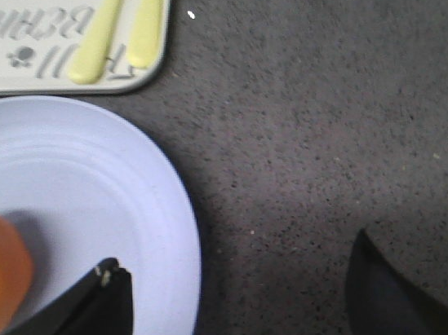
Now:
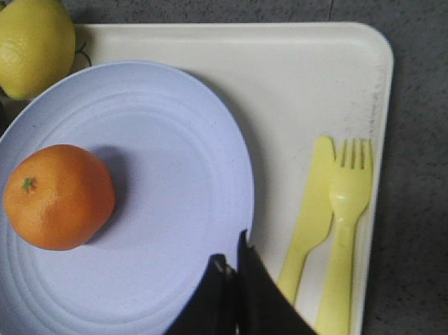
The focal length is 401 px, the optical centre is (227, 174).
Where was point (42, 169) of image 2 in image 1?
out of view
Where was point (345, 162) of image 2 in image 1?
out of view
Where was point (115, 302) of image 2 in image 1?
out of view
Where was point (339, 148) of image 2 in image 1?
out of view
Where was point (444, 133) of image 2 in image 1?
out of view
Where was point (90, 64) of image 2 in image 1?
out of view
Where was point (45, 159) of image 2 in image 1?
out of view
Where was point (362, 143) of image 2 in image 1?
out of view
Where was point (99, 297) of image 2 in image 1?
out of view
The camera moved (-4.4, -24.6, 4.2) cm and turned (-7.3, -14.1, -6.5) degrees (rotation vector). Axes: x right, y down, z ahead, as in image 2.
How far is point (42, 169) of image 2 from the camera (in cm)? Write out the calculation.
Match in image 1: out of view, so can't triangulate
Estimated depth ≈ 25.7 cm
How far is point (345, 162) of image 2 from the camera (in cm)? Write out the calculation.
Match in image 1: out of view, so can't triangulate
Estimated depth ≈ 26.5 cm
